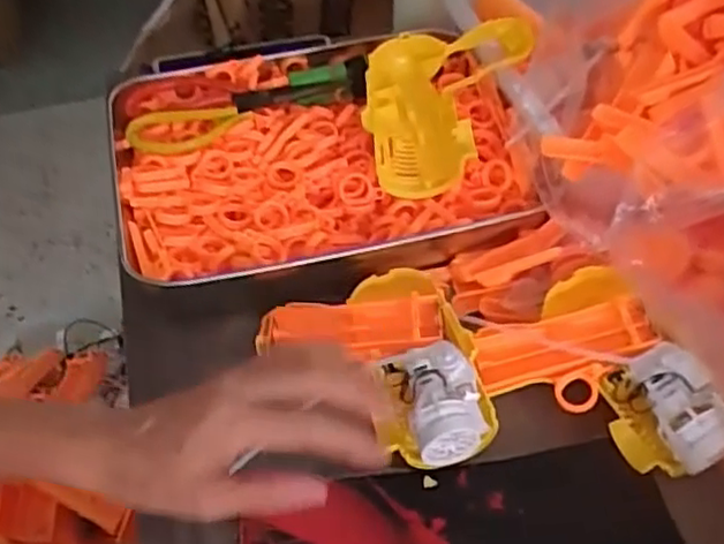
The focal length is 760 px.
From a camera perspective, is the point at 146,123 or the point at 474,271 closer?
the point at 474,271

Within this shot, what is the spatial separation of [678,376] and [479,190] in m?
0.188

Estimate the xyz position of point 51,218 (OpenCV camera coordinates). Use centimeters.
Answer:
(-70.8, -12.2, 173.7)

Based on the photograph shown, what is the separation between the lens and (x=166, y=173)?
0.555 meters

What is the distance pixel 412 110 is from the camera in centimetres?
56.6

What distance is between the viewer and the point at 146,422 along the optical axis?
0.381 metres

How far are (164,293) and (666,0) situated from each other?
1.337 ft

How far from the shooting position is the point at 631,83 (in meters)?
0.521

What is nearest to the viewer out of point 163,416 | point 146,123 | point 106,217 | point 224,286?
point 163,416

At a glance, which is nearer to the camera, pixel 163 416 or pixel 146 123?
pixel 163 416

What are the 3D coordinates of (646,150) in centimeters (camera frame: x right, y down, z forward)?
(17.5, -7.5, 46.9)

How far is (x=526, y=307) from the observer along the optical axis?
0.501m

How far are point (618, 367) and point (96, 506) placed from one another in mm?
443

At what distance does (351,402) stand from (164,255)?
0.614 feet

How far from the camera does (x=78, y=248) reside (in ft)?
5.432

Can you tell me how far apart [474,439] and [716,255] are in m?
0.192

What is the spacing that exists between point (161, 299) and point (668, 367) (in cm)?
32.0

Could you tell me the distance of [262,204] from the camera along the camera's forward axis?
0.524 meters

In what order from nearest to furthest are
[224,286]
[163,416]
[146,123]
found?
[163,416] < [224,286] < [146,123]

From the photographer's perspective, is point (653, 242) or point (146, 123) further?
point (146, 123)

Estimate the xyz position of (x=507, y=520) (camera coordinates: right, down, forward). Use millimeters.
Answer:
(80, 136, 416)

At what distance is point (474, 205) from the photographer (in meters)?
0.532

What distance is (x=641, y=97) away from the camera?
49.4 cm
